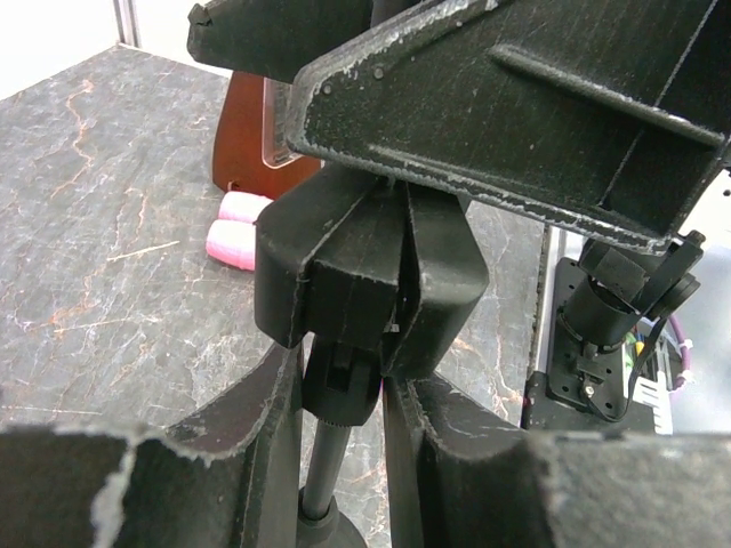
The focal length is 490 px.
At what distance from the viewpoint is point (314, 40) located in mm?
155

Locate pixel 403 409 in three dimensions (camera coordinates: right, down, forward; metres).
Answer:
(0.007, 0.024, 0.088)

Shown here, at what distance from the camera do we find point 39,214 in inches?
19.31

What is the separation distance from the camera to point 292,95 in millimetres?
74

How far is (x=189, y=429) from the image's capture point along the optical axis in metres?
0.073

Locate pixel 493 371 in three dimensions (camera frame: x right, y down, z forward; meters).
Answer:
(0.118, 0.090, 0.458)

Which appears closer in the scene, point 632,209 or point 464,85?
point 464,85

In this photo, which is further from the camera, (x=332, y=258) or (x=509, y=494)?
(x=332, y=258)

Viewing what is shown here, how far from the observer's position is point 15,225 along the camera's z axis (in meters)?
0.474

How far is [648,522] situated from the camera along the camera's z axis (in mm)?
31

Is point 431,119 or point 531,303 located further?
point 531,303

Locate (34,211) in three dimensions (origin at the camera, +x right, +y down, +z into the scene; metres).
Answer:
(-0.337, -0.063, 0.491)

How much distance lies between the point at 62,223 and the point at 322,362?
19.17 inches

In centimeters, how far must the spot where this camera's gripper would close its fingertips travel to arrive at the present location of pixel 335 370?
4.3

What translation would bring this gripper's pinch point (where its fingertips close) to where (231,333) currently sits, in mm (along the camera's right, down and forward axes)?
(-113, 34, 286)

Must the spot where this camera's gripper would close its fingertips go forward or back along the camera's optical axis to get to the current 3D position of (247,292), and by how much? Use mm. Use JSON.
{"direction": "forward", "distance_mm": 321}

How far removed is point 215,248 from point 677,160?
420 mm

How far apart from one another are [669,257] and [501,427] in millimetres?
388

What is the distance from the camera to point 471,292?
79 mm

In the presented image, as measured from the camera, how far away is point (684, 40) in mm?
94

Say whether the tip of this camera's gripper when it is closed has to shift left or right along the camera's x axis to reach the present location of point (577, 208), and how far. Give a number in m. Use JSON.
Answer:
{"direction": "right", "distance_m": 0.048}

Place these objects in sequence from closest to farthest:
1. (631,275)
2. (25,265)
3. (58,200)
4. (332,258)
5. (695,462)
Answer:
(695,462), (332,258), (631,275), (25,265), (58,200)

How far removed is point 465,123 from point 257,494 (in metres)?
0.066

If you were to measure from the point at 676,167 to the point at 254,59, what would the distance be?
0.389 ft

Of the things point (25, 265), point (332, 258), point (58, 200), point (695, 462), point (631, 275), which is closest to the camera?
point (695, 462)

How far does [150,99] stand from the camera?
0.670 m

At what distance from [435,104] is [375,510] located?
33.7cm
